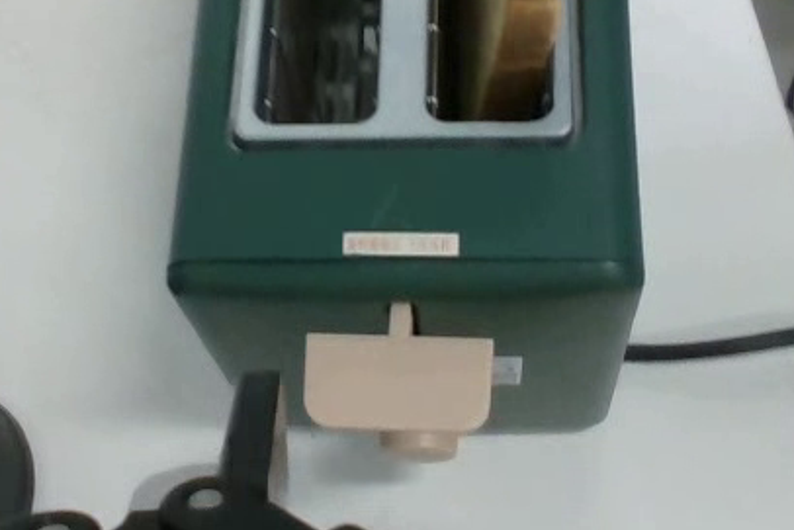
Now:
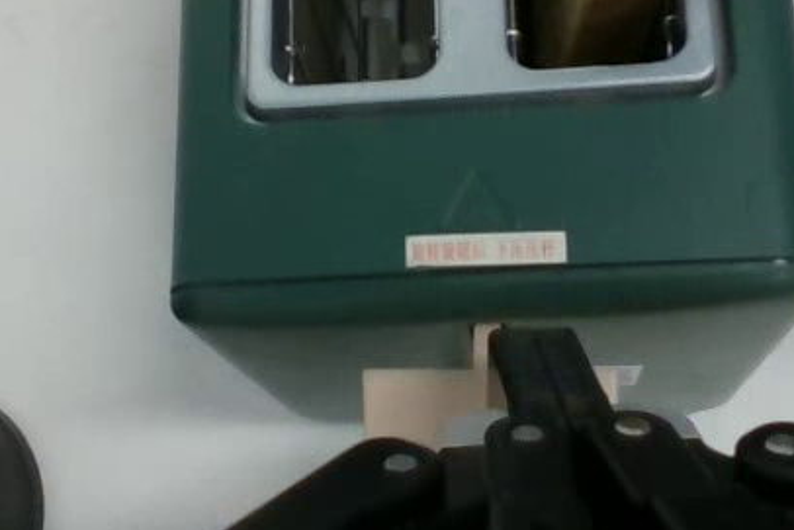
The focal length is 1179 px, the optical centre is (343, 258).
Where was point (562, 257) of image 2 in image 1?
[455, 251]
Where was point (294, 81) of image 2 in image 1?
[270, 122]
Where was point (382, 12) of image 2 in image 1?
[342, 94]
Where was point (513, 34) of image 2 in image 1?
[433, 101]
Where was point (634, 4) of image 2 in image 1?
[521, 85]
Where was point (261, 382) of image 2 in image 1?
[228, 368]
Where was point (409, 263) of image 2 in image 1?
[345, 251]
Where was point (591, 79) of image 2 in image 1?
[484, 131]
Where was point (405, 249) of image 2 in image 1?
[343, 241]
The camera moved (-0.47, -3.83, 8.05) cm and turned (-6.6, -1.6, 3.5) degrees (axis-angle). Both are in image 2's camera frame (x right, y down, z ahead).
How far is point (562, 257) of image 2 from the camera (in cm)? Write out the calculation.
Same point in image 1: (455, 251)
Lens distortion: small
Corrected for the turn = (455, 251) rotated by (6.6, 1.6, -3.5) degrees = (485, 106)
Shift in y = 106 - 257 = -151 px
Pixels from centre = 106 - 258 = -152 px
Depth = (focal length · move down - pixels from centre · move ahead) / shift = (1179 · (-3.83) - (-152) · 8.05) / (-151) = (-4515.57 - (-1223.6)) / (-151) = -3291.97 / (-151) = 21.8 cm
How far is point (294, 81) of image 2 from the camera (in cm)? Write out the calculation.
Same point in image 1: (270, 122)
Lens distortion: small
Corrected for the turn = (270, 122) rotated by (6.6, 1.6, -3.5) degrees = (289, -14)
Shift in y = -14 - 81 = -95 px
Pixels from centre = -14 - 258 = -272 px
Depth = (focal length · move down - pixels from centre · move ahead) / shift = (1179 · (-3.83) - (-272) · 8.05) / (-95) = (-4515.57 - (-2189.6)) / (-95) = -2325.97 / (-95) = 24.5 cm
